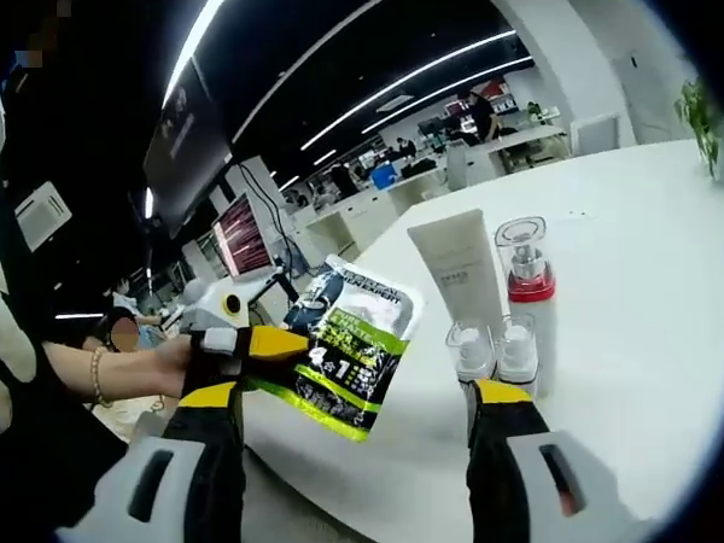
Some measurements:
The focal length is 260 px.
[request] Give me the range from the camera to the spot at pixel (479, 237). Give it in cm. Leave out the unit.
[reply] 16.7
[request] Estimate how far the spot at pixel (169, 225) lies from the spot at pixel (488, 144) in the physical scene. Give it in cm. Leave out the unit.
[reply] 303.3
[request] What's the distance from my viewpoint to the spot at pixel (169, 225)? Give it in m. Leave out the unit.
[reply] 0.777
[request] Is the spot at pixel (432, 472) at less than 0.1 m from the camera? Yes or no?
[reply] no
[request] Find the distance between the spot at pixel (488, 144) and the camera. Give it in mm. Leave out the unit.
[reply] 2419
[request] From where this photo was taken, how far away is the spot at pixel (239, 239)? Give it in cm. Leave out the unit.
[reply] 74.5
